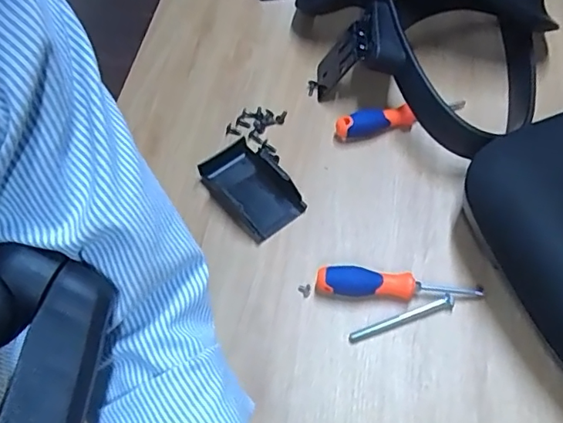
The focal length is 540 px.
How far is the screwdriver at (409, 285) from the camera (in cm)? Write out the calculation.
Opposite edges: (316, 276), (483, 296)
True span across the view ≈ 18.9 cm
Span in the image = √((483 − 316)² + (296 − 276)²) = 168 px
Distance = focal length × true span / span in the image = 540 × 18.9 / 168 = 60.8 cm
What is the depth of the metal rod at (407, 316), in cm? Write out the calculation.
Opposite edges: (348, 337), (454, 300)
True span across the view ≈ 12.3 cm
Span in the image = √((454 − 348)² + (337 − 300)²) = 112 px
Distance = focal length × true span / span in the image = 540 × 12.3 / 112 = 59.3 cm
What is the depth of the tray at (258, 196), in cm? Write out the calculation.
Opposite edges: (223, 149), (281, 229)
True span across the view ≈ 12.5 cm
Span in the image = √((281 − 223)² + (229 − 149)²) = 99 px
Distance = focal length × true span / span in the image = 540 × 12.5 / 99 = 68.2 cm
